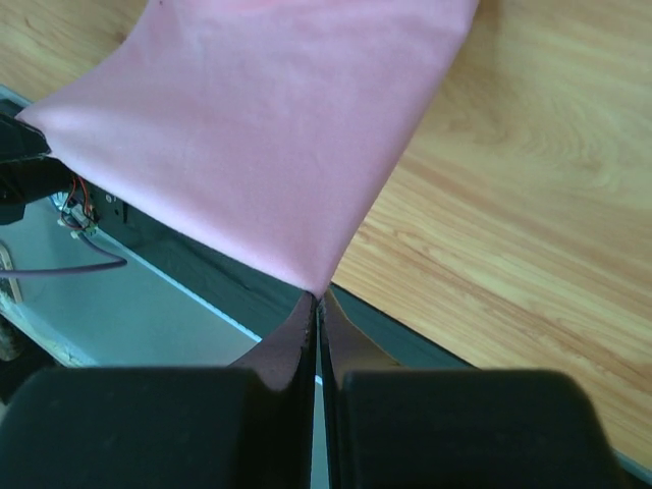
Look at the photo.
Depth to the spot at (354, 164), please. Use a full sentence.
Measured from the camera, the spot at (354, 164) is 190 millimeters away.
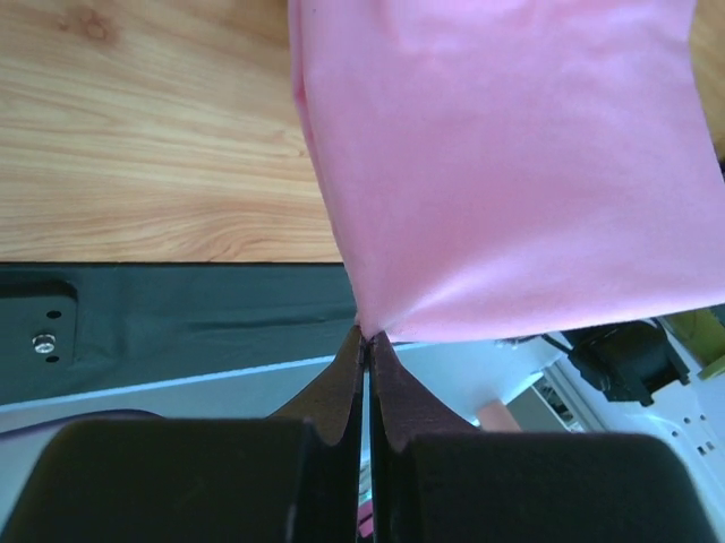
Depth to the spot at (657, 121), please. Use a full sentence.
Measured from the camera, the spot at (657, 121) is 221 millimeters away.
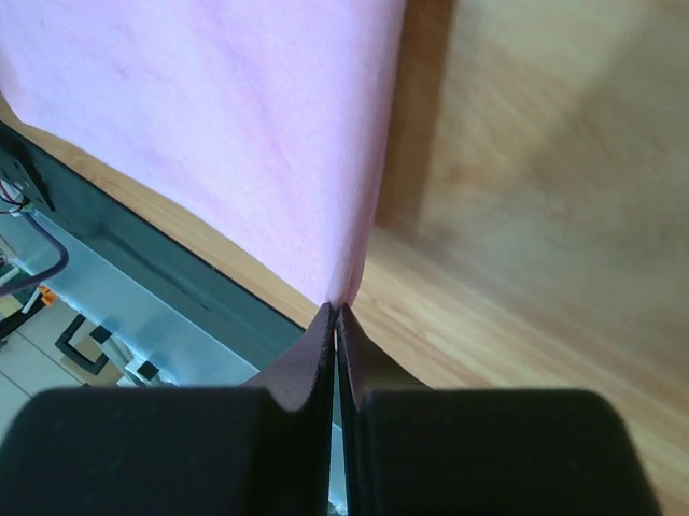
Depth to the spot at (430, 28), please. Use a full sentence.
Measured from the camera, the spot at (430, 28) is 94 millimeters away.
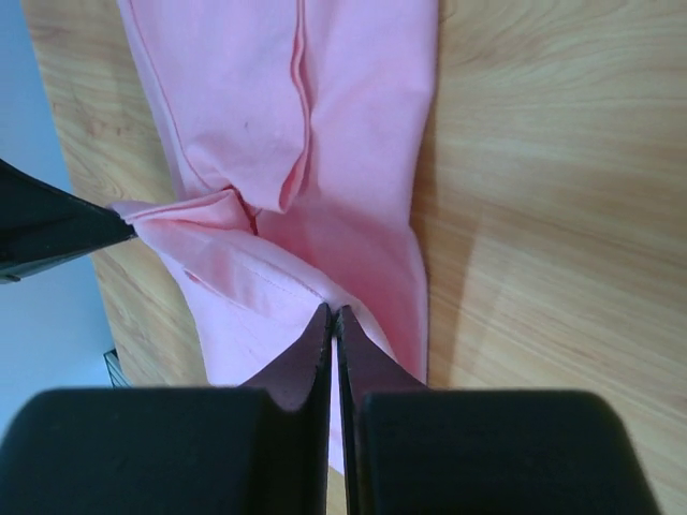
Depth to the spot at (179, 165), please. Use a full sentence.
Measured from the camera, the spot at (179, 165) is 283 millimeters away.
